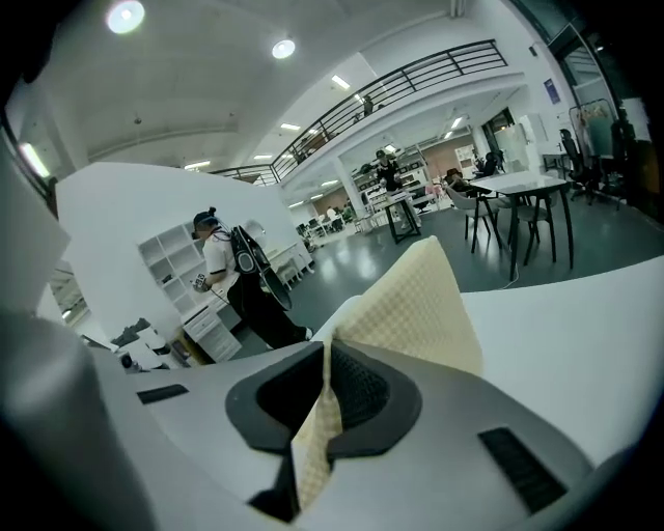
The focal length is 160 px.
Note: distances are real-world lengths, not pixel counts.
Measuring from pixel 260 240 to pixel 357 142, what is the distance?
3506 mm

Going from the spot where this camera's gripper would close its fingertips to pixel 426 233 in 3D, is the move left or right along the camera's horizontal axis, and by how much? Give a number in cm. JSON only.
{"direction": "right", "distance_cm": 177.1}

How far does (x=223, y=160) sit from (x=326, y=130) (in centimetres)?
528.9

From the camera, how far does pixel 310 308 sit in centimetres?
212.6

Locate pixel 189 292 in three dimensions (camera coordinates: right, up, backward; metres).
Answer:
(-1.904, -0.422, -1.698)

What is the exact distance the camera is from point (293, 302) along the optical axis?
253.1 cm

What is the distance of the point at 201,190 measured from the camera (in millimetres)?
2092

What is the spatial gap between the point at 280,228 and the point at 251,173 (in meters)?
3.240

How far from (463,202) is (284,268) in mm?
2948

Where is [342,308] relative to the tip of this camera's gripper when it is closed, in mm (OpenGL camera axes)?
(53, -103, -405)

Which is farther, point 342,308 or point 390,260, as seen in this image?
point 390,260

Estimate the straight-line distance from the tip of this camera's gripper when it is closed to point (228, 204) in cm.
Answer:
320.1

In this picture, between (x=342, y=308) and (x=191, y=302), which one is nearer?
(x=342, y=308)

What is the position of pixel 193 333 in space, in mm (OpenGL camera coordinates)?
(-1458, -768, -1286)

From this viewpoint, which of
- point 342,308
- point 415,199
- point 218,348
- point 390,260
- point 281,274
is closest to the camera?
point 342,308

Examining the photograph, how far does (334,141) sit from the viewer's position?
370.2 cm

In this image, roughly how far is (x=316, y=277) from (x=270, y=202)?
80.41 inches

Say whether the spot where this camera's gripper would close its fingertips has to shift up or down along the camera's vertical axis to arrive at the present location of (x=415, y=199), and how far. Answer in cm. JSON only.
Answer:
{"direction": "up", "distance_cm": 187.8}

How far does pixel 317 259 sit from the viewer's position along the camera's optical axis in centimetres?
423.6

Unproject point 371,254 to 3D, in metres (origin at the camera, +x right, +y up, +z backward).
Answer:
(0.800, 0.141, -2.869)

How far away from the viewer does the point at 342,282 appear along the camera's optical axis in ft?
7.855

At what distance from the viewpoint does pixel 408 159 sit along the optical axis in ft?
10.717

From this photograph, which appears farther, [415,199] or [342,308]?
[415,199]

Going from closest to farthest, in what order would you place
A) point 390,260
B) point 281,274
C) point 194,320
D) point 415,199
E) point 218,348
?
point 194,320
point 218,348
point 390,260
point 281,274
point 415,199

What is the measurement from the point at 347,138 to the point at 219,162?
619.0 cm

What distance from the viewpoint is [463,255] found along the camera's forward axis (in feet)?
5.004

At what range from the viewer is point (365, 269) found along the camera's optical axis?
96.91 inches
